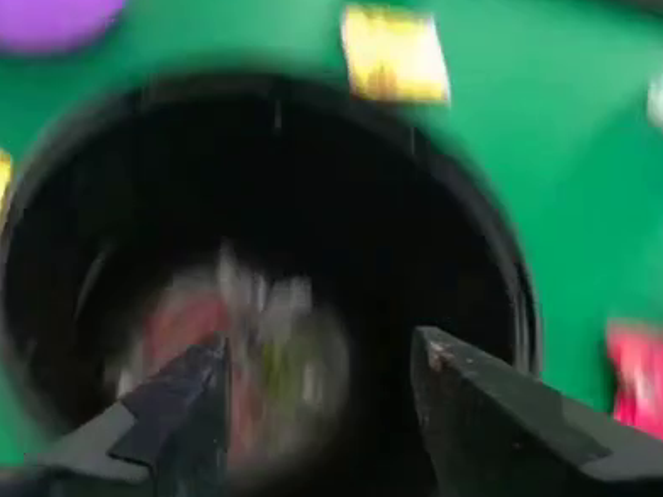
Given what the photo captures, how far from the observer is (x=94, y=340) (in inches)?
9.65

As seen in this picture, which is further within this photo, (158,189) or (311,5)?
(311,5)

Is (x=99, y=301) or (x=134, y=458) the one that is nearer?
(x=134, y=458)

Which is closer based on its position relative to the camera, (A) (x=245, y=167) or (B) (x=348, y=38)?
(A) (x=245, y=167)

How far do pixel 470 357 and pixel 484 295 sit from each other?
122 mm

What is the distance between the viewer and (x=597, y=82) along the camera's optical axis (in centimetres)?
49.5

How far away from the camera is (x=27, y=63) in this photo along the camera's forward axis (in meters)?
0.35

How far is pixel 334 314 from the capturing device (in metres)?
0.30

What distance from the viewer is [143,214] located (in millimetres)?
247

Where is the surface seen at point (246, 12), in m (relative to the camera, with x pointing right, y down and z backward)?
(-0.066, -0.182, -0.426)

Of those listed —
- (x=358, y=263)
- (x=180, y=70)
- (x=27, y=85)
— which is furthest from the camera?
(x=27, y=85)

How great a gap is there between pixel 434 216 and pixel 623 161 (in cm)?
29.3

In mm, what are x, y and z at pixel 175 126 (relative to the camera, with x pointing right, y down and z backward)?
(-63, -49, -219)

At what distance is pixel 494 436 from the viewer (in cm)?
7.7

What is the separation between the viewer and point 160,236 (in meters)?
0.27

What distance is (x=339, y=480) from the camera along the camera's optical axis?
23.3 centimetres

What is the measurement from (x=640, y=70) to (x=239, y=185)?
0.42m

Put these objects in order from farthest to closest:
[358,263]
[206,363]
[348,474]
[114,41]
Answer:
[114,41], [358,263], [348,474], [206,363]

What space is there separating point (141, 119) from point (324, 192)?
88 millimetres

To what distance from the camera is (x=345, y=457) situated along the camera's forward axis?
255mm

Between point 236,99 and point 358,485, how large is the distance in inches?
6.36

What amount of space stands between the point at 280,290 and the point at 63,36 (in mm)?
221

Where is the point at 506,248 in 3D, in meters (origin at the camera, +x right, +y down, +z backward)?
(0.061, 0.000, -0.205)
